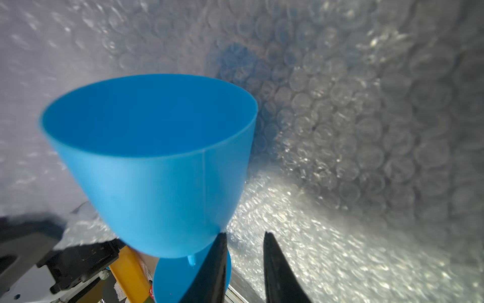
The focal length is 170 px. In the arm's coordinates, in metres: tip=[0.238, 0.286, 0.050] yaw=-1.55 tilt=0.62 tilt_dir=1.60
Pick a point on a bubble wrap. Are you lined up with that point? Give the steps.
Bubble wrap: at (362, 76)
Spot straight below the gripper: (276, 199)
Gap right in the image ≈ 0.032 m
Gap up in the image ≈ 0.080 m
Image right, in the arm's axes = (cos(yaw), sin(yaw)) = (cos(-1.55), sin(-1.55)) = (0.021, -1.000)
Image up, in the arm's axes = (-sin(yaw), cos(yaw)) = (1.000, 0.021)
Move = gap right × image right + gap up × image up = 0.032 × (0.021, -1.000) + 0.080 × (1.000, 0.021) = (0.081, -0.030) m
New position = tip + move = (0.238, 0.286) + (0.081, -0.030) = (0.319, 0.256) m
Distance to move = √(0.081² + (-0.030)²) = 0.086 m
Lined up (within 0.02 m)? 0.086 ≥ 0.02, so no
